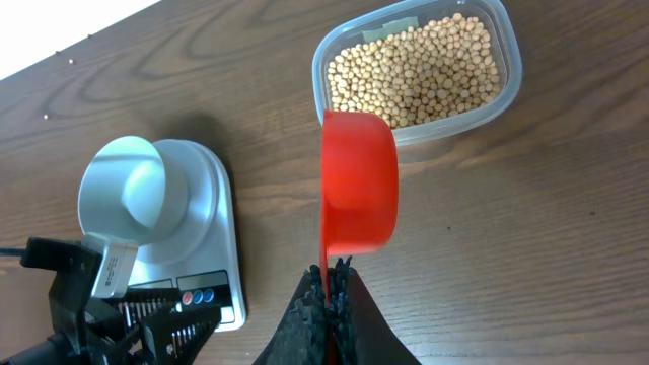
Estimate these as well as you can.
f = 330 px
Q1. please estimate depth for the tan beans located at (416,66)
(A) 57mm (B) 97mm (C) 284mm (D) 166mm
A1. (C) 284mm

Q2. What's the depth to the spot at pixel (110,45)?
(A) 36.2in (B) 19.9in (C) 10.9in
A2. (B) 19.9in

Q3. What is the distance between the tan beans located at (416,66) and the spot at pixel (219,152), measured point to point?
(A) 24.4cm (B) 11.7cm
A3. (A) 24.4cm

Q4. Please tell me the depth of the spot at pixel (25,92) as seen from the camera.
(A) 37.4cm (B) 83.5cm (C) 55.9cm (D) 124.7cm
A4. (C) 55.9cm

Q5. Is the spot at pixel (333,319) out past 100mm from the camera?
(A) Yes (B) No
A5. (B) No

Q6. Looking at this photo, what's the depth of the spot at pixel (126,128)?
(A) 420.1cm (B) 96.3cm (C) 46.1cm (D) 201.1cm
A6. (C) 46.1cm

